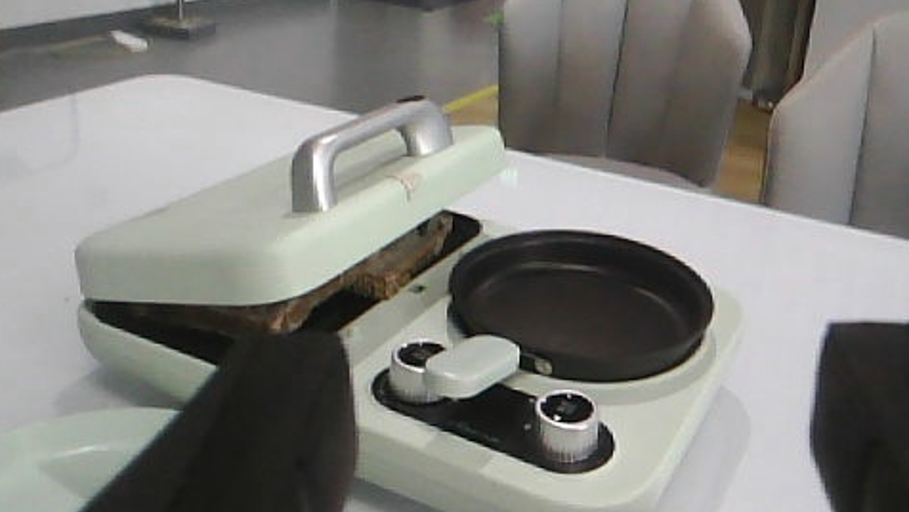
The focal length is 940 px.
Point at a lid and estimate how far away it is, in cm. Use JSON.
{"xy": [230, 245], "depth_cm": 48.6}
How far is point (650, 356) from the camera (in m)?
0.513
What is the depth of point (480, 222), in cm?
70.8
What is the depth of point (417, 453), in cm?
45.3
